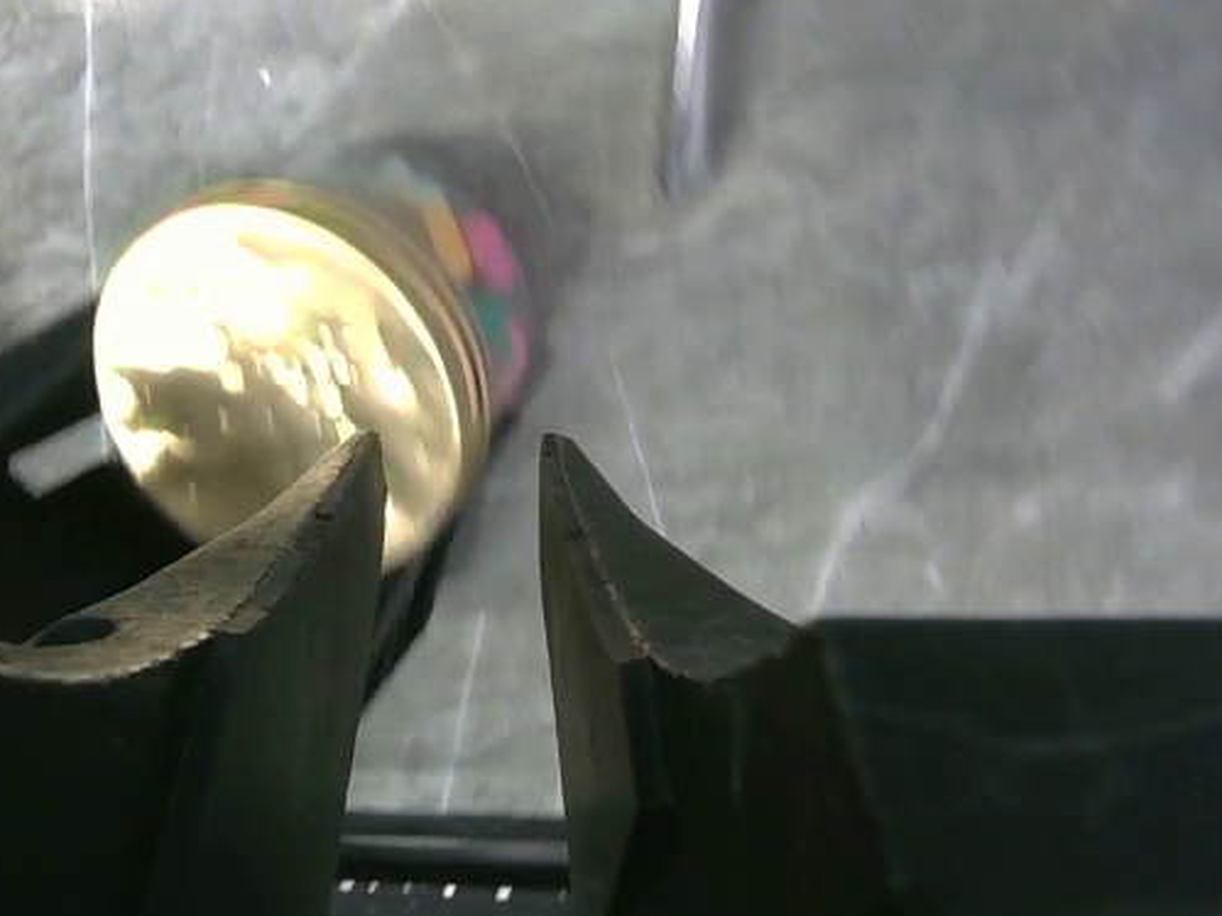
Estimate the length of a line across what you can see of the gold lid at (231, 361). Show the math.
Real span ≈ 8.2 cm
Edge pixels: (94, 343), (483, 394)
Span in the image = √((483 − 94)² + (394 − 343)²) = 392 px
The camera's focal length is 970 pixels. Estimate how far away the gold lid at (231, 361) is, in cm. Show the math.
Depth = focal length × real span ÷ span in the image = 970 × 8.2 ÷ 392 = 20.3 cm
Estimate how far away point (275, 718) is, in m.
0.085
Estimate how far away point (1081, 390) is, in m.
0.225
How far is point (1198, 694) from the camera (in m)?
0.034
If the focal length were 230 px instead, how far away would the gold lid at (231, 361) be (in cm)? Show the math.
Depth = focal length × real span ÷ span in the image = 230 × 8.2 ÷ 392 = 4.8 cm
